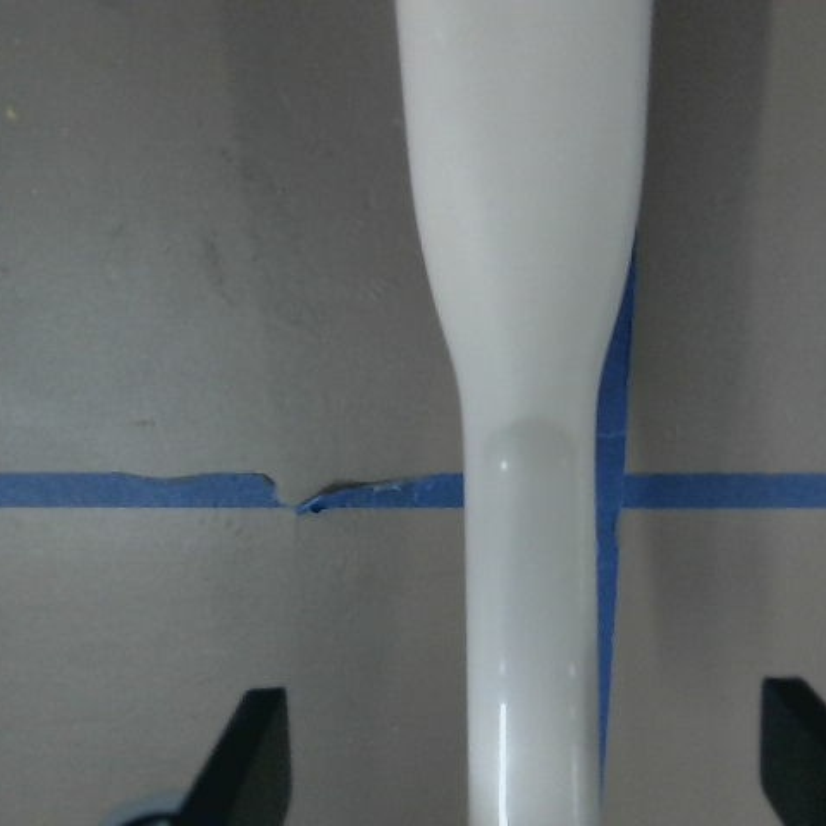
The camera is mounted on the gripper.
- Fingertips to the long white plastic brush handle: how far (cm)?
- Measured at the fingertips, my distance to the long white plastic brush handle is 11.4 cm.
